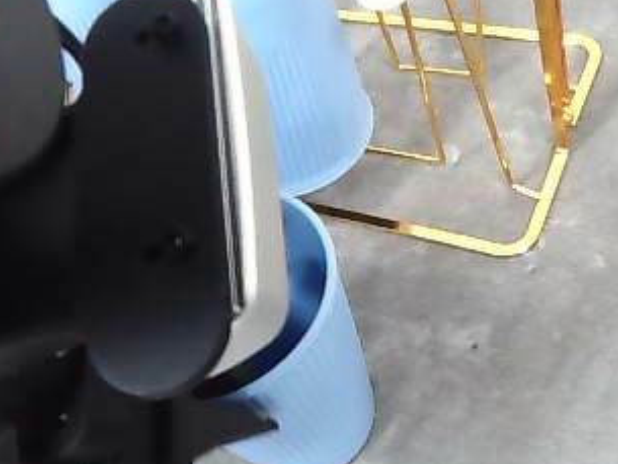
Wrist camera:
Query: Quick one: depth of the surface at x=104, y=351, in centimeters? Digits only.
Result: 15.3
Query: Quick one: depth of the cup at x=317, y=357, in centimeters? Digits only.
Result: 28.4
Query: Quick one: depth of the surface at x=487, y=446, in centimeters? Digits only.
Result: 34.8
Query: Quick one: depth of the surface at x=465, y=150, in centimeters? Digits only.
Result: 42.8
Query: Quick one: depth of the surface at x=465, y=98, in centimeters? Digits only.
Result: 44.5
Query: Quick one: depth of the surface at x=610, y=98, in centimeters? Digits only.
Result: 41.9
